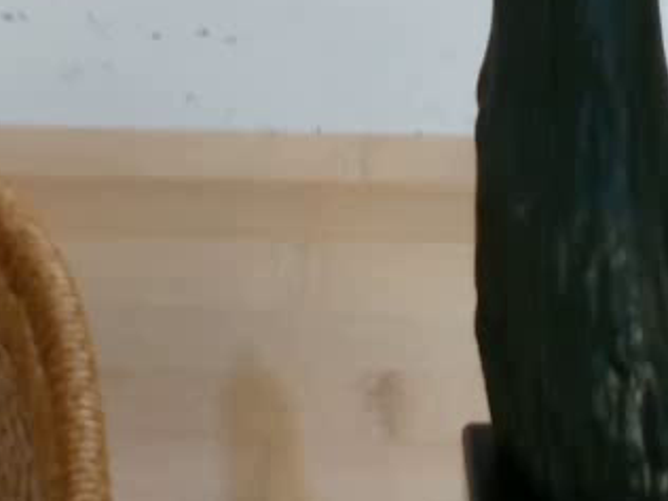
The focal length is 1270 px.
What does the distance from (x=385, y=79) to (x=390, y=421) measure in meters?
0.148

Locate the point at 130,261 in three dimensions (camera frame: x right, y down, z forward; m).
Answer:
(-0.068, 0.004, 0.427)

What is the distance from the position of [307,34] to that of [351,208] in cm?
9.1

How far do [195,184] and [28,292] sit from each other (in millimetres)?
114

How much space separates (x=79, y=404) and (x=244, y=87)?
0.198 m

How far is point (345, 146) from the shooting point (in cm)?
45.3

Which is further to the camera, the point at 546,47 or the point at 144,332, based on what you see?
the point at 144,332

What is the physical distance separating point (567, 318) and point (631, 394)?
0.040ft

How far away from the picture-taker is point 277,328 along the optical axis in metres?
0.415

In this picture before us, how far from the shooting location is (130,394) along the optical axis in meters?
0.403

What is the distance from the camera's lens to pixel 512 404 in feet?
0.535

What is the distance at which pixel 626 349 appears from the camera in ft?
0.507

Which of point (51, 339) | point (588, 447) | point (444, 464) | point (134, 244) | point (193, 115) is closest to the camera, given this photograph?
point (588, 447)

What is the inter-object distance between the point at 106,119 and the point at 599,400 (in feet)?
1.136

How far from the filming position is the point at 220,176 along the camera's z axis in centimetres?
44.4

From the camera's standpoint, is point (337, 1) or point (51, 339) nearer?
point (51, 339)

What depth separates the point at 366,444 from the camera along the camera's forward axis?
0.395m

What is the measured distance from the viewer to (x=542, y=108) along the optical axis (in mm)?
163

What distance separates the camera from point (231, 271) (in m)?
0.425

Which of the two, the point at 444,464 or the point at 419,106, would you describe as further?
the point at 419,106

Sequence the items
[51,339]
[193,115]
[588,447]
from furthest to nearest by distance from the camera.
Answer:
1. [193,115]
2. [51,339]
3. [588,447]

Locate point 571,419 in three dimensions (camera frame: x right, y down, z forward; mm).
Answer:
(29, 21, 156)

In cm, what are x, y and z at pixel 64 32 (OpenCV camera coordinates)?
(-10.2, -8.3, 49.4)
